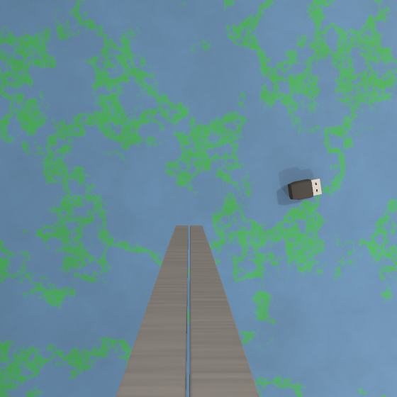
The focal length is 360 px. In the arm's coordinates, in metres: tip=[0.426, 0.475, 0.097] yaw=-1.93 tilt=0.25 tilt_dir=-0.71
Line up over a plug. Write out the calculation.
Plug: pixel (304, 189)
Where the gripper would land: (171, 193)
Offset right in the image ~ 0.117 m
Offset up in the image ~ 0.005 m
Image right, in the arm's axes = (cos(yaw), sin(yaw)) = (cos(-1.93), sin(-1.93)) = (-0.352, -0.936)
Image up, in the arm's axes = (-sin(yaw), cos(yaw)) = (0.936, -0.352)
Move = offset right * image right + offset up * image up = 0.117 * (-0.352, -0.936) + 0.005 * (0.936, -0.352) = (-0.037, -0.111) m
New position = tip + move = (0.426, 0.475) + (-0.037, -0.111) = (0.389, 0.364) m
Distance to move = sqrt((-0.037)**2 + (-0.111)**2) = 0.117 m
Lined up to begin with (within 0.02 m)? 0.117 >= 0.02, so no
